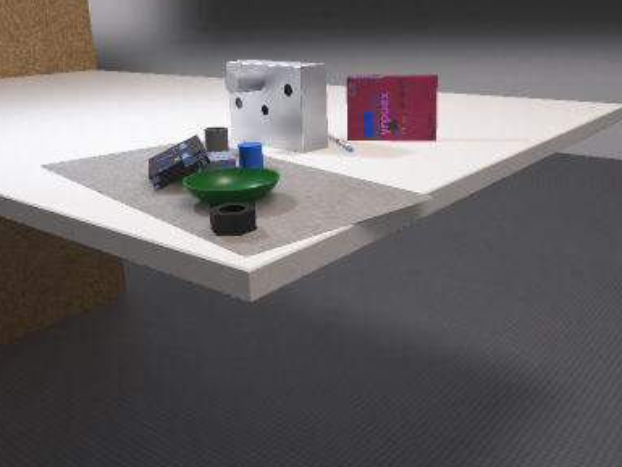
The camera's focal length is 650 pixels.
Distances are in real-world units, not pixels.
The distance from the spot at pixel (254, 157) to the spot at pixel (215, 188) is 11.5 cm.
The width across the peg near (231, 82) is 3.1 cm.
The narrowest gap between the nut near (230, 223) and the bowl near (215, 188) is 3.0 cm.
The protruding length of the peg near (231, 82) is 4.9 cm.
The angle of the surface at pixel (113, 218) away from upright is 89°.
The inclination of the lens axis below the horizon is 19°.
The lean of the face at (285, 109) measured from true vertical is 0°.
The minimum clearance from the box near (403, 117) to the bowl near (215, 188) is 29.5 cm.
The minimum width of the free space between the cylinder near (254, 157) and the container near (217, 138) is 7.8 cm.
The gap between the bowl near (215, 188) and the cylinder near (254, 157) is 8.2 cm.
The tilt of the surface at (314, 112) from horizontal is 90°.
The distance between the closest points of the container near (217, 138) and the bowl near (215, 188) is 18.1 cm.
